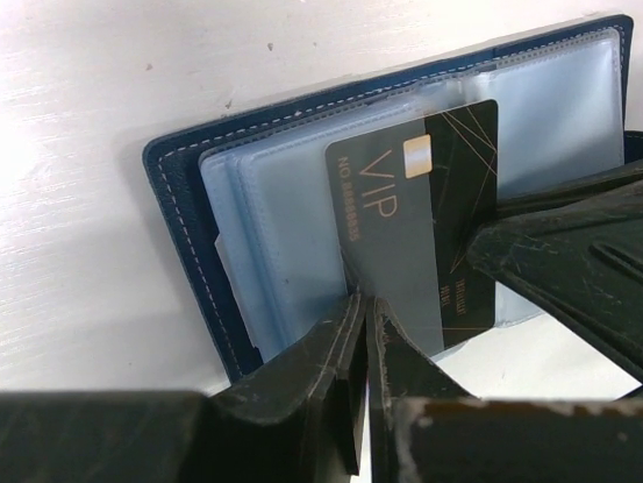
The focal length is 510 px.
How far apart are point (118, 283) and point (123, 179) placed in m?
0.03

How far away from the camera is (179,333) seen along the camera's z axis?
0.472 feet

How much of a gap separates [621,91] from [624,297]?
0.07m

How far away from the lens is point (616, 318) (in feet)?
0.43

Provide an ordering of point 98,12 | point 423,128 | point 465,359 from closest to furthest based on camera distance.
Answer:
point 98,12 < point 423,128 < point 465,359

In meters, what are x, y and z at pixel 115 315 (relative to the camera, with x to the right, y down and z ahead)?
(-0.052, 0.019, 0.135)

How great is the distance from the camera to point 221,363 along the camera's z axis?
15.3 cm

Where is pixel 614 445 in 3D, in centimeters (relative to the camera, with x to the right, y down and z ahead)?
(1.8, 1.3, 2.9)

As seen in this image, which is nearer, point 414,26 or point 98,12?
point 98,12

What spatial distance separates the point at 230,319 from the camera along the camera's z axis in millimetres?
143

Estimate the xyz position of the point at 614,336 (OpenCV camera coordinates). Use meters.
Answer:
(0.082, 0.027, 0.131)

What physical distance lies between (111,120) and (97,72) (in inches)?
0.40

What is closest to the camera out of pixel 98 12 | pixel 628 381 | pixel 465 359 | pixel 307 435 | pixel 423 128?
pixel 307 435

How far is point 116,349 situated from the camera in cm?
13.9

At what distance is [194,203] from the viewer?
0.13 m

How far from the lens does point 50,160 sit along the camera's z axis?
0.12 metres

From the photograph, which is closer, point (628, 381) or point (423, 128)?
point (423, 128)

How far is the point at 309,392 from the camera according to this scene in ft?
0.25

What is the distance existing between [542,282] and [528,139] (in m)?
0.04

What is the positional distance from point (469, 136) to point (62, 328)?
0.12 meters

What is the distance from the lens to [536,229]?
0.447 feet

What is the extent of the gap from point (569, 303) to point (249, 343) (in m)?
0.09

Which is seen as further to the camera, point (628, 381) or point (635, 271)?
point (628, 381)
